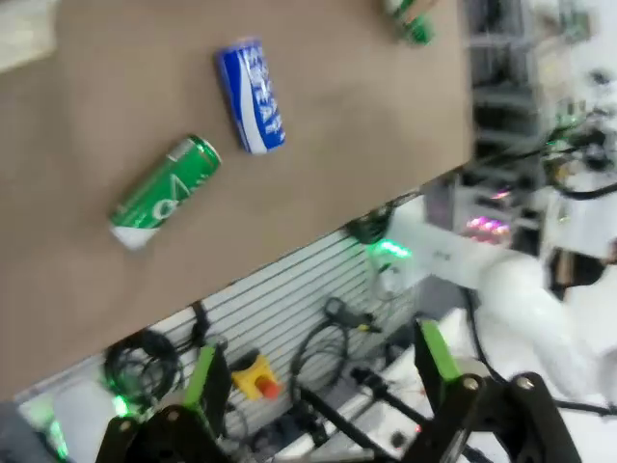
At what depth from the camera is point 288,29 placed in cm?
45.2

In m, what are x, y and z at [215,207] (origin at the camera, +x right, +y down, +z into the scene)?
(-0.116, -0.042, 0.456)

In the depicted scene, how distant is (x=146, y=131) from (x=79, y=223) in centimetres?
12.7

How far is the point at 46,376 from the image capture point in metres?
0.31

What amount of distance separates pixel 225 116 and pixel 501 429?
436 millimetres

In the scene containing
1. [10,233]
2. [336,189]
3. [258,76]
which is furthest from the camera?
[336,189]

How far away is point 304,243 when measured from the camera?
0.59m

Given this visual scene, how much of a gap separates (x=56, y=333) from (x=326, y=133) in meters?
0.50

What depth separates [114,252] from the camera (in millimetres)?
364

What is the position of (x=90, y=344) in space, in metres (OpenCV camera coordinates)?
(-0.258, 0.128, 0.357)

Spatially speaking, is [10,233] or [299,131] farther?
[299,131]

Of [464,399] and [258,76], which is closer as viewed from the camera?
[464,399]

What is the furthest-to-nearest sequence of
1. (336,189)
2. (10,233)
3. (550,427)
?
1. (336,189)
2. (10,233)
3. (550,427)

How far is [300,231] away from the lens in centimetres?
58.5

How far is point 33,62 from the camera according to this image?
0.772 ft

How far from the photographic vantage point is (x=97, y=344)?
0.36 m

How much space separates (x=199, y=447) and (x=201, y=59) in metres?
0.42

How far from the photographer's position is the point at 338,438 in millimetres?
809

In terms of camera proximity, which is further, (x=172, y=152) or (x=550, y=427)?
(x=172, y=152)

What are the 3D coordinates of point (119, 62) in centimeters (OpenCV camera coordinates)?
(-19.9, -19.2, 30.9)

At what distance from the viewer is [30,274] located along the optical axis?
291mm

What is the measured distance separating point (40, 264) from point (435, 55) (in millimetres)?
899

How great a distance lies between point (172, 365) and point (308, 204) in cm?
37.5
